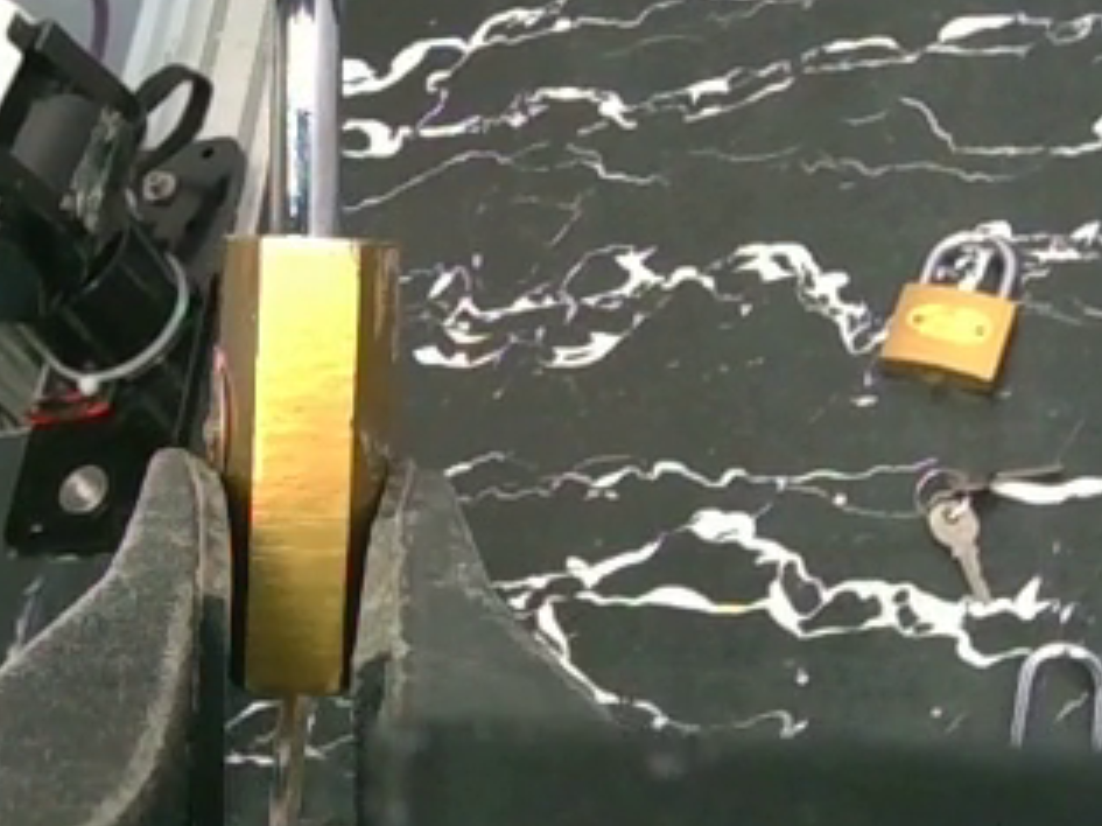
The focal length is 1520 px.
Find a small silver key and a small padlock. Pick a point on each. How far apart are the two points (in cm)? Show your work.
Small silver key: at (956, 530), depth: about 46.5 cm
Small padlock: at (946, 341), depth: about 49.3 cm
Offset across the image: about 5.8 cm
Depth offset = 49.3 - 46.5 = 2.8 cm
Total distance = sqrt(offset across the image^2 + depth offset^2) = sqrt(5.8^2 + 2.8^2) = 6.4 cm
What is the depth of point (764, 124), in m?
0.584
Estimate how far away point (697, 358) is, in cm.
53.5
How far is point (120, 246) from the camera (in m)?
0.578
